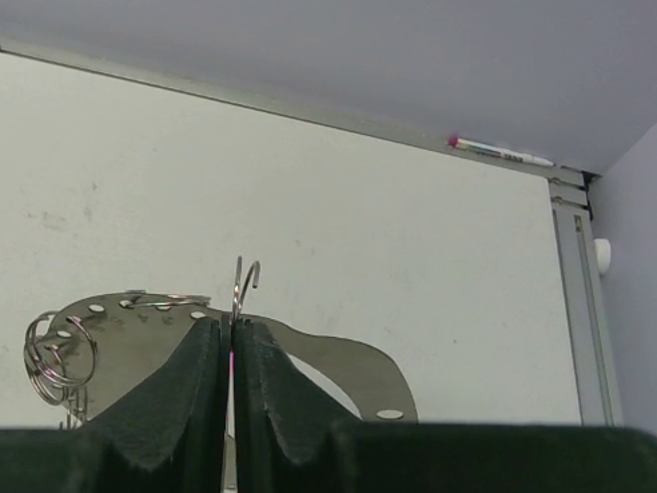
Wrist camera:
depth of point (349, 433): 36 mm.
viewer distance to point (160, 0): 605 mm.
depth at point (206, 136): 626 mm.
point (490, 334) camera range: 576 mm.
